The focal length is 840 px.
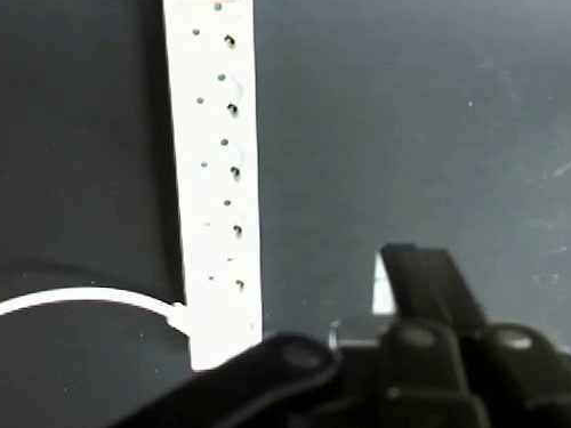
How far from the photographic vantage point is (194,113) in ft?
1.652

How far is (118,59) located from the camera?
50.7 cm

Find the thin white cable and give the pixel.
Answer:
(86, 293)

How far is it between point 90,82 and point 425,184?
0.237 meters

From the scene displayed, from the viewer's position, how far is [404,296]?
14.6 centimetres

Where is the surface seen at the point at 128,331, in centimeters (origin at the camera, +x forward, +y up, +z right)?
(59.9, -8.4, -11.3)

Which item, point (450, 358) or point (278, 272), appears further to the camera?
point (278, 272)

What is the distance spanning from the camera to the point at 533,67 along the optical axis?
0.559 metres

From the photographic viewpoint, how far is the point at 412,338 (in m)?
0.128

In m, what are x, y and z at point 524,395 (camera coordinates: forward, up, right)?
(0.112, -0.024, 0.032)

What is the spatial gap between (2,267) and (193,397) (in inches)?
18.93

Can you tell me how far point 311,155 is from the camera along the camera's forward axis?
0.558 meters

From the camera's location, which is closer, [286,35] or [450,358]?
[450,358]

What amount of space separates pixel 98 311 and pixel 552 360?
49.4 cm

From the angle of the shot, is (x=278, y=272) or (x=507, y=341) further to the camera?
(x=278, y=272)

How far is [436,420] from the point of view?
3.91 inches

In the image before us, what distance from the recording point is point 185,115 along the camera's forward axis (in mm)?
503

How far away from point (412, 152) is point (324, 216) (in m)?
0.074
